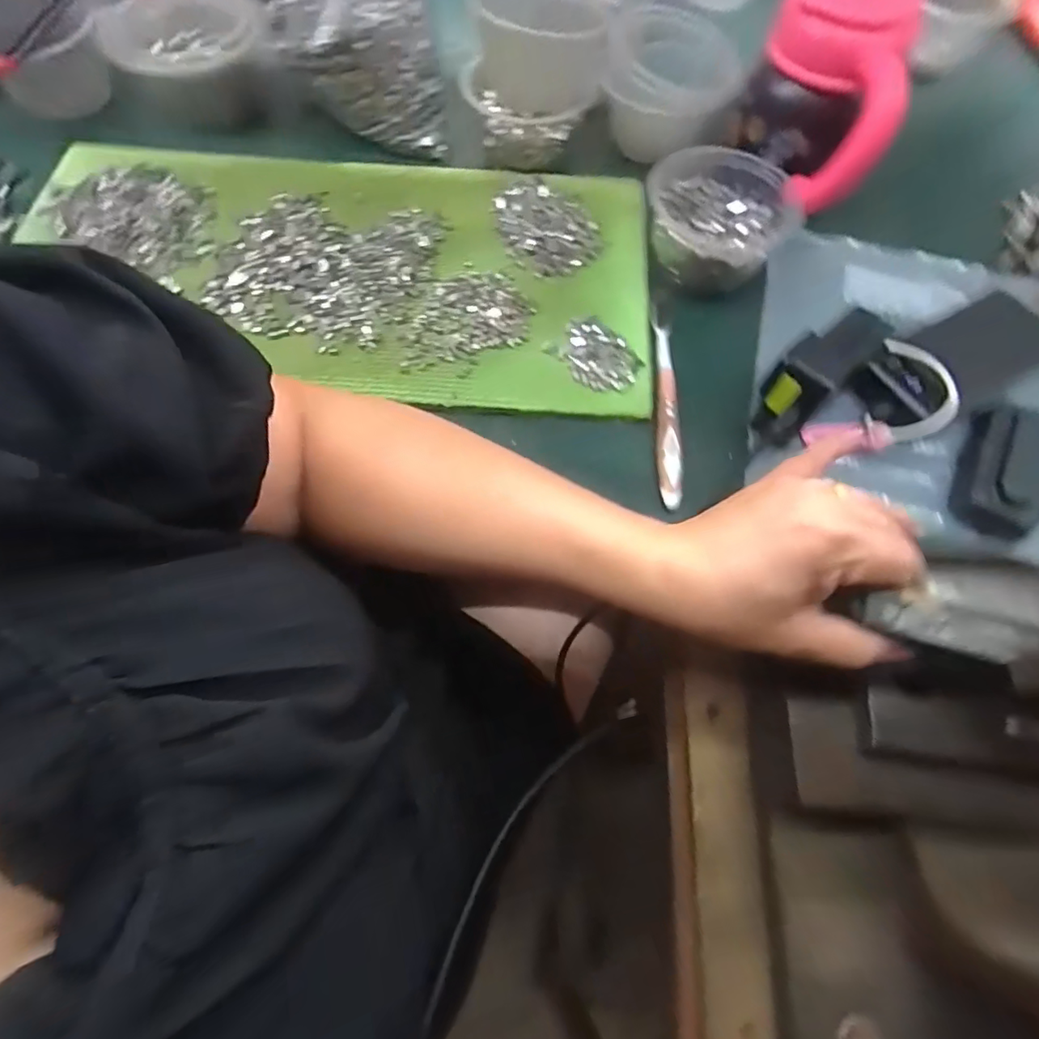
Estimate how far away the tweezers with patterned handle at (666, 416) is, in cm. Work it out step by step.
Edges: (663, 302), (670, 511)
Real span ≈ 15.2 cm
Apparent span = √((670 - 663)² + (511 - 302)²) = 209 px
Focal length ≈ 540 px
Distance = focal length · real span / apparent span = 540 · 15.2 / 209 = 39.3 cm
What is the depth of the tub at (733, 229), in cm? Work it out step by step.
Edges: (648, 220), (804, 220)
Real span ≈ 12.6 cm
Apparent span = 804 - 648 = 156 px
Distance = focal length · real span / apparent span = 540 · 12.6 / 156 = 43.6 cm
